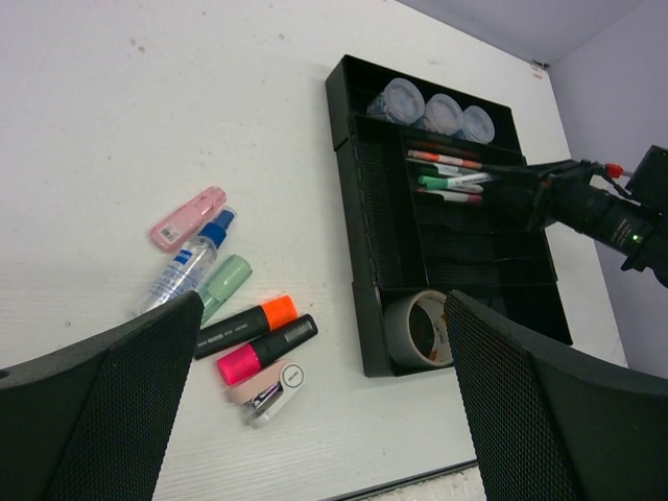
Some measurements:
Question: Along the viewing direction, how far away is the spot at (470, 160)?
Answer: 0.624 meters.

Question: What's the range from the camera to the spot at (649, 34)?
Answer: 0.758 meters.

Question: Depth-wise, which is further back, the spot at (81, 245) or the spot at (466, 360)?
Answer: The spot at (81, 245).

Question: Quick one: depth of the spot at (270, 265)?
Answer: 0.424 meters.

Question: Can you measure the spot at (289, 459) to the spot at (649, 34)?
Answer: 0.951 meters.

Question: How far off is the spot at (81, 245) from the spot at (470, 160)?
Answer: 0.523 meters.

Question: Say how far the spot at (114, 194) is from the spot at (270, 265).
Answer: 0.159 meters.

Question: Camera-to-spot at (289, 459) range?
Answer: 0.378 meters.

